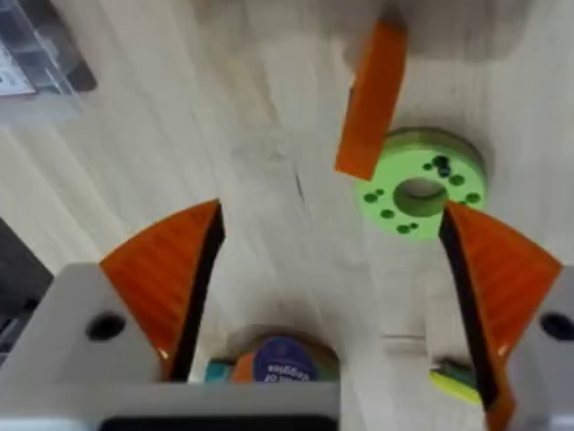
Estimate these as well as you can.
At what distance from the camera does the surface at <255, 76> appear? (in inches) about 12in
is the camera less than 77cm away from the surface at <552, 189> yep
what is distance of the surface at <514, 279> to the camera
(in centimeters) about 13cm
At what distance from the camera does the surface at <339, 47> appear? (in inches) about 11in
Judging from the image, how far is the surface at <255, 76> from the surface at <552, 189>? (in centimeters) about 21cm
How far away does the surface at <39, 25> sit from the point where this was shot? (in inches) about 11in
